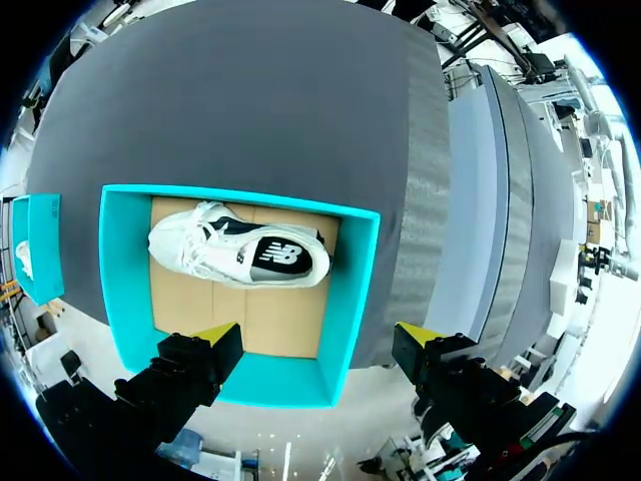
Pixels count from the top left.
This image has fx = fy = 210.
The distance of the white shoe at pixel column 241, row 256 from point column 393, row 224 is about 11.0 inches.
From the look of it, point column 399, row 251 is 15.6 inches from the camera.
Point column 404, row 235 is at a depth of 15.5 inches.
The white shoe at pixel column 241, row 256 sits 9.2 inches from the camera.
Along the camera's viewing axis, point column 357, row 129 is 13.7 inches out.
The camera sees point column 207, row 132 at a depth of 11.9 inches.
